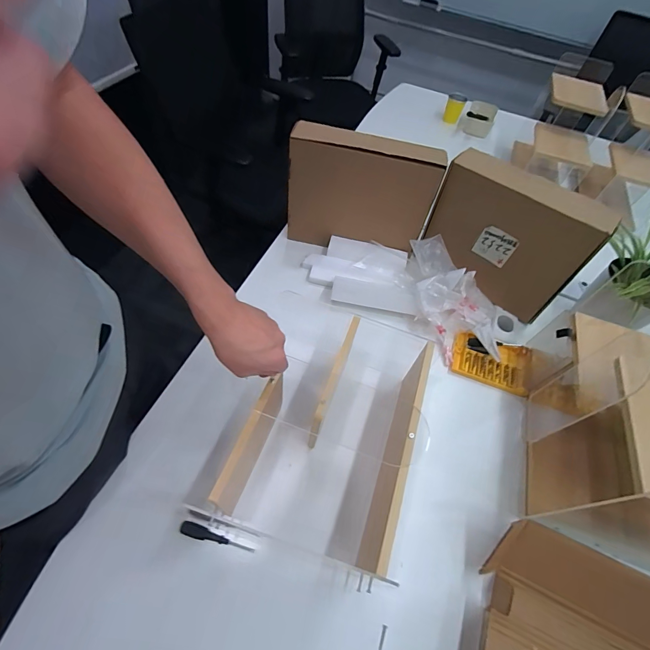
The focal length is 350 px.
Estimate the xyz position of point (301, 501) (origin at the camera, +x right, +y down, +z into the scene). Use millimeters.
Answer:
(-37, 282, 554)

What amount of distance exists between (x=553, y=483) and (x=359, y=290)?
0.505 metres

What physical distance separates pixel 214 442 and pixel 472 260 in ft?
2.151

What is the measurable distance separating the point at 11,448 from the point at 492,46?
2776mm

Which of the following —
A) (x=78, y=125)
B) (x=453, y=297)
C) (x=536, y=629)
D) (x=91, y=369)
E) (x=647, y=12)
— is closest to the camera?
(x=78, y=125)

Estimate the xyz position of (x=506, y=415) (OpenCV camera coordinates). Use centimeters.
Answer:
(35.2, 17.6, 67.4)

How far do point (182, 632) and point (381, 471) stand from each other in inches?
14.19

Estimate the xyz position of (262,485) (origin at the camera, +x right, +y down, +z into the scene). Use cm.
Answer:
(-10.2, 26.2, 56.6)

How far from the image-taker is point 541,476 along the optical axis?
0.606m

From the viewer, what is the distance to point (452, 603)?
0.490 m

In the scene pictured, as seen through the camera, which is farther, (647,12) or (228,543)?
(647,12)

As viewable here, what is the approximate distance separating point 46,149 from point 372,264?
0.637 metres

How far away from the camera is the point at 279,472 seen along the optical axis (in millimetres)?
581

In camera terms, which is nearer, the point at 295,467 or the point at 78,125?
the point at 78,125

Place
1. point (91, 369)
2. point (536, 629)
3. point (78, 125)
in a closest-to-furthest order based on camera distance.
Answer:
point (78, 125) < point (91, 369) < point (536, 629)

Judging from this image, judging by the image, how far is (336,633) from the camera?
1.564 ft

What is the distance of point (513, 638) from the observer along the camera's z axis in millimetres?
484

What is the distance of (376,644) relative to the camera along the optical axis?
1.530 feet

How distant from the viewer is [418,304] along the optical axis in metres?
0.751

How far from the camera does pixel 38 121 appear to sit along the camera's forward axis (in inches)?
11.06

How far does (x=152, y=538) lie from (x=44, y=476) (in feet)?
0.685

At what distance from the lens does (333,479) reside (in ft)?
1.895

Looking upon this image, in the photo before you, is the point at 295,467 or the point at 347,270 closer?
the point at 295,467
